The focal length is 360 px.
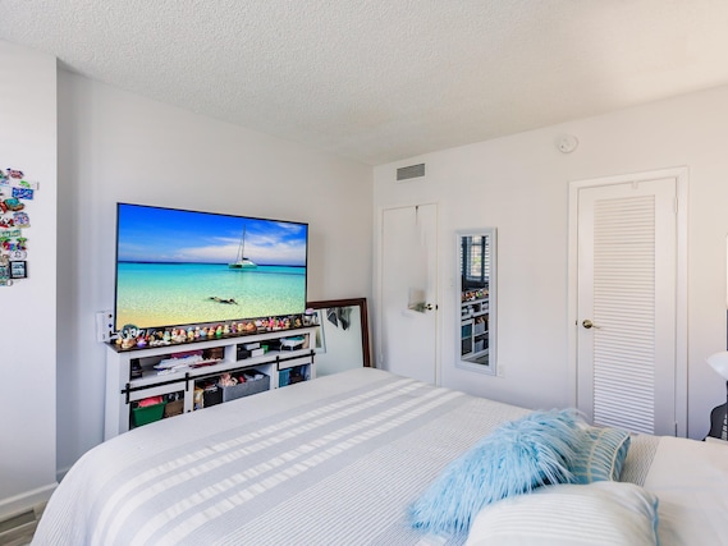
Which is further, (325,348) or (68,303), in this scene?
(325,348)

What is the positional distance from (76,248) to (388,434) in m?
2.24

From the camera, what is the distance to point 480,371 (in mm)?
3347

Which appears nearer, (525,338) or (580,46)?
(580,46)

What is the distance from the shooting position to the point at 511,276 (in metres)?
3.16

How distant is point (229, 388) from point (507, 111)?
2.87 metres

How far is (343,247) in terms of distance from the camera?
12.9 ft

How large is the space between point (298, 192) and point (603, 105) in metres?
2.57

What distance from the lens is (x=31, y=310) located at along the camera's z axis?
6.87 ft

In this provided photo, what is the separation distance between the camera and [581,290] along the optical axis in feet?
9.07

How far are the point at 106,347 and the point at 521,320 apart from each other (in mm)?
3104

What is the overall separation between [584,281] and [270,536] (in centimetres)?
273

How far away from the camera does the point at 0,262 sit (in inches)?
79.1

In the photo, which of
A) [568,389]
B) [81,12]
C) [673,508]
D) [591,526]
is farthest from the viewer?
[568,389]

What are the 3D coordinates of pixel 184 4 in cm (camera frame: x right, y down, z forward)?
(-80, -120, 166)

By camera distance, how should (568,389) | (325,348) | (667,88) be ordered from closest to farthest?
(667,88)
(568,389)
(325,348)

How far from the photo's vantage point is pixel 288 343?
3.06 m

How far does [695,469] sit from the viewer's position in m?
1.03

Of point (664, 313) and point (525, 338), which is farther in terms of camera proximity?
point (525, 338)

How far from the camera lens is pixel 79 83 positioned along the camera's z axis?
92.8 inches

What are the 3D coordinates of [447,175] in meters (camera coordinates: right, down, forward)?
(0.83, -0.97, 3.59)

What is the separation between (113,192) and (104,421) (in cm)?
150

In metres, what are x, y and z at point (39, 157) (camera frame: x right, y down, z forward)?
(-1.80, -0.64, 2.11)
